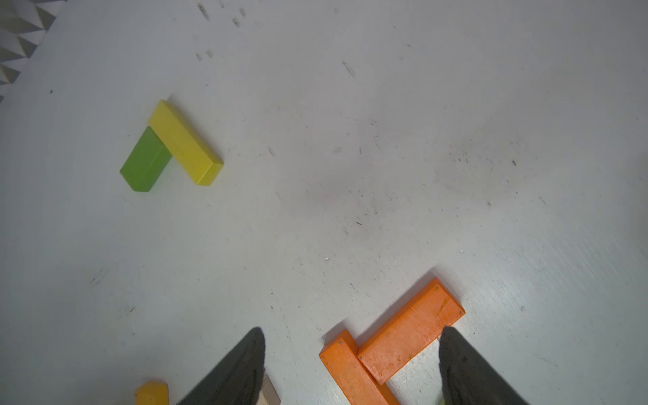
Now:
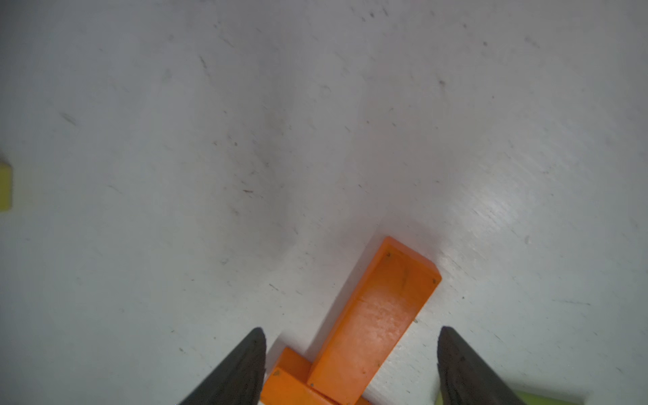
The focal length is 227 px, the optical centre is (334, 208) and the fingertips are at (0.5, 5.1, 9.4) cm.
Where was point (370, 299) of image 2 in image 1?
[417, 311]
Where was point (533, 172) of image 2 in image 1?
[532, 269]
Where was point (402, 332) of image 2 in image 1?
[432, 339]
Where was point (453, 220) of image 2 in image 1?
[478, 281]
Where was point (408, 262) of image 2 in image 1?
[447, 295]
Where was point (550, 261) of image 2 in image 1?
[535, 327]
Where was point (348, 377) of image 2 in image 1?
[387, 360]
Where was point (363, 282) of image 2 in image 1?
[416, 299]
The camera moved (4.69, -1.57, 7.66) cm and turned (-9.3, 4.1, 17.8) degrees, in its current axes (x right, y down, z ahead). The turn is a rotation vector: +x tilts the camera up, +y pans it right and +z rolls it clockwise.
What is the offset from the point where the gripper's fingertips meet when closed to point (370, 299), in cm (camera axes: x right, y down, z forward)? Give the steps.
Match in image 1: (417, 311)
Lens distortion: small
Without the rotation = (417, 311) rotated by (9.3, -4.1, -17.8) degrees = (416, 243)
Shift in y = 243 − 299 = -56 px
Pixels from centre = 243 − 208 = 35 px
Depth = (focal length × move down − pixels from centre × move ahead) ÷ shift = (227 × (-1.57) − 35 × 7.66) ÷ (-56) = (-356.39 − 268.1) ÷ (-56) = -624.49 ÷ (-56) = 11.2 cm
Right of the camera ≈ 1.8 cm
Down from the camera ≈ 4.1 cm
From the fingertips = (right, down, depth) − fingertips = (1.8, 4.1, 11.2) − (0.5, 5.1, 9.4) = (1.3, -1.0, 1.8) cm
Is that point where the fingertips would close? no
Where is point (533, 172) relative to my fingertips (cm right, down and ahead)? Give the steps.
Match in image 1: (532, 269)
Lens distortion: small, but non-square pixels can throw off triangulation
Estimated depth ≈ 9.2 cm
Right of the camera = (x − centre x) × depth ÷ focal length = (533 − 334) × 9.2 ÷ 227 = 8.1 cm
Down from the camera = (y − centre y) × depth ÷ focal length = (172 − 208) × 9.2 ÷ 227 = -1.5 cm
From the fingertips = (right, down, depth) − fingertips = (8.1, -1.5, 9.2) − (0.5, 5.1, 9.4) = (7.6, -6.6, -0.2) cm
Is that point where the fingertips would close? no
